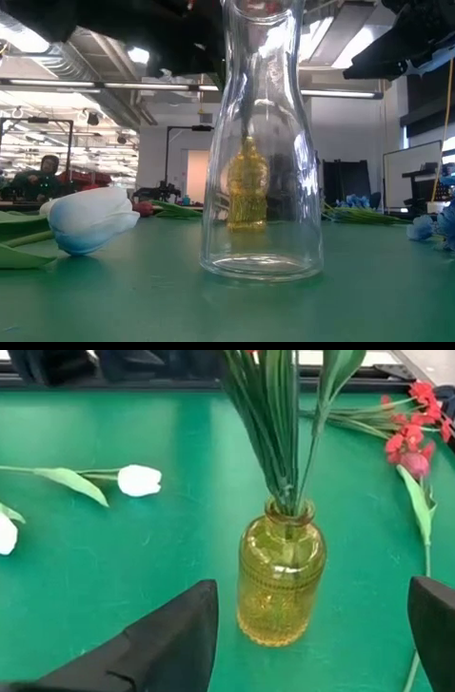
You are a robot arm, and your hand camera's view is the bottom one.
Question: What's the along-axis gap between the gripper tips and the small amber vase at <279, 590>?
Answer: 157 mm.

